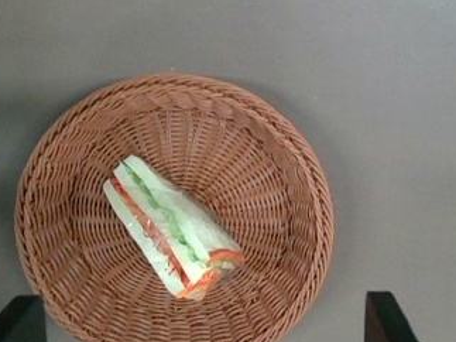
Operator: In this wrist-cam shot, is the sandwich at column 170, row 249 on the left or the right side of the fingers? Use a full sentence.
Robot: The side of the gripper that the sandwich at column 170, row 249 is on is the left.
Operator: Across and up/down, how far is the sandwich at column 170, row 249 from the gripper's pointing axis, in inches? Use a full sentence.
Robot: The in-plane displacement from the gripper axis to the sandwich at column 170, row 249 amounts to 3 in to the left and 4 in down.
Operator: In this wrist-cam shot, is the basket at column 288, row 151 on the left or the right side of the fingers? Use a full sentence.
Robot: The side of the gripper that the basket at column 288, row 151 is on is the right.
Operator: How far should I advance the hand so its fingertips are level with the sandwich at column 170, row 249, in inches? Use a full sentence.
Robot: The approach-axis offset between the TCP and the sandwich at column 170, row 249 is 11 in.
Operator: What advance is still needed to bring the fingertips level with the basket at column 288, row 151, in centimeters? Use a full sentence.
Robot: Depth-wise, along the approach, the basket at column 288, row 151 lies in front of the fingers by 34 cm.
